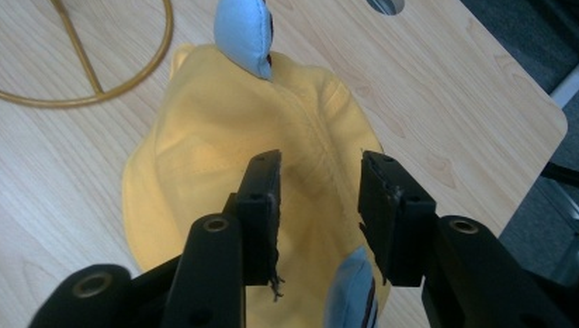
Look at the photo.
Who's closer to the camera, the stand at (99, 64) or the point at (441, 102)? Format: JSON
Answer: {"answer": "stand at (99, 64)"}
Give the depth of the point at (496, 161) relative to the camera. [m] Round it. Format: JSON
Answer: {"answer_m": 0.31}
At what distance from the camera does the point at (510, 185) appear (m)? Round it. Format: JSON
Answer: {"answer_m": 0.30}
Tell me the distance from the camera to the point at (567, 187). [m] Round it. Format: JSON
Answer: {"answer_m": 1.11}
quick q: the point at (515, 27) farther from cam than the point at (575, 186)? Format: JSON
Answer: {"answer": true}
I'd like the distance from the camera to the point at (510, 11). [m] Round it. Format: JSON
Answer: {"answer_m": 1.29}
